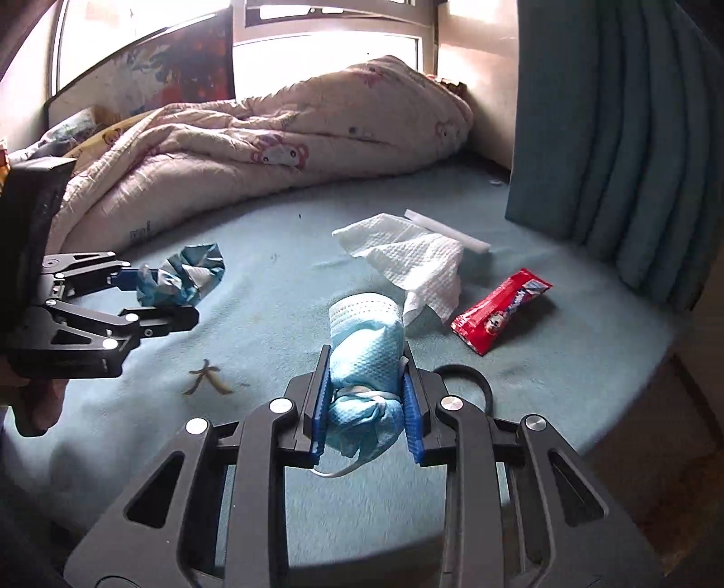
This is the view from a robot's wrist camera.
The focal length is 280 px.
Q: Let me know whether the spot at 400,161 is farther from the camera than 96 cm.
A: nope
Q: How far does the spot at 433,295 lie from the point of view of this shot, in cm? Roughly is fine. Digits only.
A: 22
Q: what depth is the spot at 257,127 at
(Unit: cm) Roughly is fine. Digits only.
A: 46
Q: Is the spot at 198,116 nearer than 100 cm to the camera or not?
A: yep
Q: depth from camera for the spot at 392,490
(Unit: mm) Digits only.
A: 127
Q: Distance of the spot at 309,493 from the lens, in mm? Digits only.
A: 125
